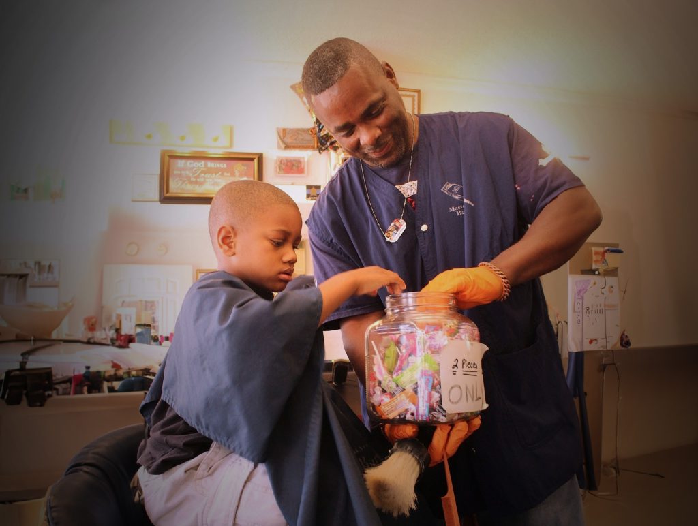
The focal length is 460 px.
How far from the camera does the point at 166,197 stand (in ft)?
6.08

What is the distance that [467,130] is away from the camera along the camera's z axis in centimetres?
108

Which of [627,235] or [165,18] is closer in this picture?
[165,18]

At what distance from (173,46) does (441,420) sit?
161cm

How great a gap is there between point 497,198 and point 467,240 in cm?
11

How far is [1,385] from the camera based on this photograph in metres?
1.58

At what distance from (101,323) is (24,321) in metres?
0.24

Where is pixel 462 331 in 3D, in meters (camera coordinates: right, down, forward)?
(0.17, 0.11, 0.71)

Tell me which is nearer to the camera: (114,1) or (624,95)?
(114,1)

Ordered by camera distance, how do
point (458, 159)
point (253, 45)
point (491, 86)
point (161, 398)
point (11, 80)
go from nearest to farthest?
1. point (161, 398)
2. point (458, 159)
3. point (11, 80)
4. point (253, 45)
5. point (491, 86)

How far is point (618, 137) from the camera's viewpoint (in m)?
2.33

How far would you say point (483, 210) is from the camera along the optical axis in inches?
39.4

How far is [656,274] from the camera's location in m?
2.33

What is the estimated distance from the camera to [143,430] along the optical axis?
1.01 m

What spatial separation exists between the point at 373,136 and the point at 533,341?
1.88 feet

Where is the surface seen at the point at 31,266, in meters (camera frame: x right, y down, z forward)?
(-1.09, 0.01, 1.58)

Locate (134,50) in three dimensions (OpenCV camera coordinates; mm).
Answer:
(-746, -742, 1604)

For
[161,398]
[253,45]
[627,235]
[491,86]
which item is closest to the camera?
[161,398]

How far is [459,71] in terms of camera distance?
2066 millimetres

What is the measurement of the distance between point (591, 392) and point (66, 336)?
2532 millimetres

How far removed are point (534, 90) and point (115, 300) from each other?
81.0 inches

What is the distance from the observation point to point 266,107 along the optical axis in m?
2.01
